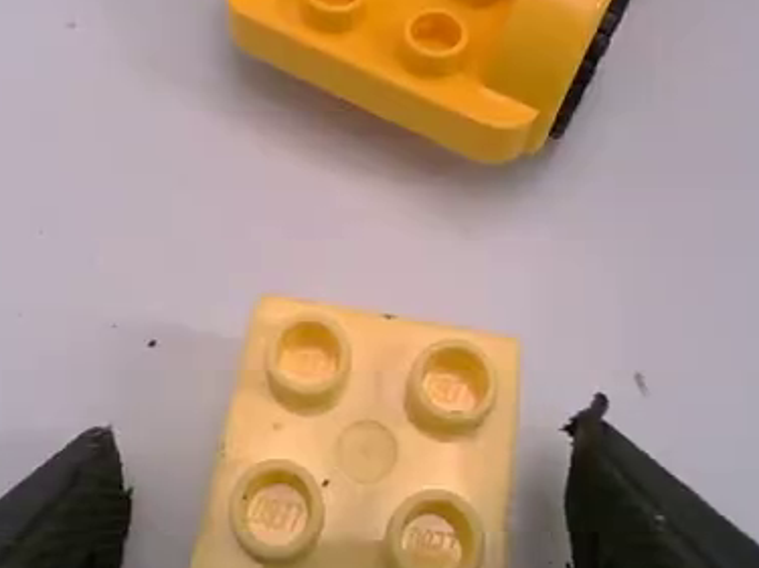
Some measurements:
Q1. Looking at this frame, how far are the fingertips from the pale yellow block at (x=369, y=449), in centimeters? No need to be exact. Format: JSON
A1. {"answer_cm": 1}

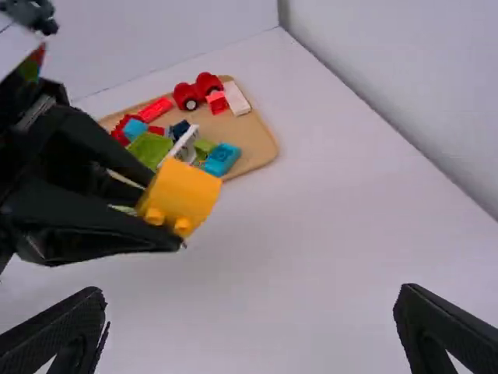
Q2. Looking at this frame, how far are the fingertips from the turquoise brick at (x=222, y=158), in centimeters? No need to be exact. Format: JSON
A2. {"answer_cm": 39}

